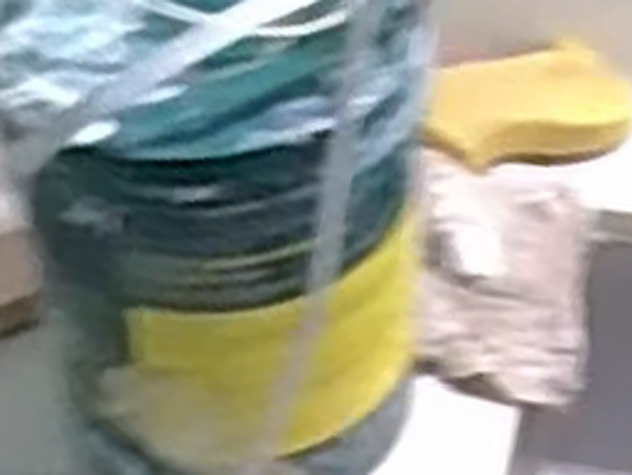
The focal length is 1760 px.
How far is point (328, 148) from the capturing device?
621mm

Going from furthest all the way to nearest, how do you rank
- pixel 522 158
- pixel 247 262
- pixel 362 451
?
pixel 522 158, pixel 362 451, pixel 247 262

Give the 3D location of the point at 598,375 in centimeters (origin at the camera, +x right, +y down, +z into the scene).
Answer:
(17.2, 8.4, 106.4)

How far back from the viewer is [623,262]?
3.455 feet

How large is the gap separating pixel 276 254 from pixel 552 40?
1.149 feet

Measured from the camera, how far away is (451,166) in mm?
911

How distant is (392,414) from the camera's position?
2.622ft

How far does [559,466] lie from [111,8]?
1.626 feet

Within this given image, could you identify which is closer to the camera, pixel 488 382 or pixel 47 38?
pixel 47 38

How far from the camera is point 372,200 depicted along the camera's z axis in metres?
0.67

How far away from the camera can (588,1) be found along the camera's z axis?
0.95 meters

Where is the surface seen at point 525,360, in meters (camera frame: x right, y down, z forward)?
(0.099, 0.058, 0.830)

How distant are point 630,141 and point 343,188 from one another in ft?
1.18

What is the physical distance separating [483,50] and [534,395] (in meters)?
0.22

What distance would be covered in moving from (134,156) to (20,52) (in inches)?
2.74

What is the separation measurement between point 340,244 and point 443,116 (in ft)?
0.88

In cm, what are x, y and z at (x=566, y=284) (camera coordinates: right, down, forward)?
(12.8, 2.4, 89.6)

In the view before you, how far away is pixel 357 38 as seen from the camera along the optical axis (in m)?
0.63

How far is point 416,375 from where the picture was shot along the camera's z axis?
0.82 metres

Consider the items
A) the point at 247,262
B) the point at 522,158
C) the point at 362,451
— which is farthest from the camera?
the point at 522,158

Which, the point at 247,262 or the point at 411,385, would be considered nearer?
the point at 247,262

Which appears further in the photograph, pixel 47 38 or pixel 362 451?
pixel 362 451

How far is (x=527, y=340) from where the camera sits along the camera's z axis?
840 mm
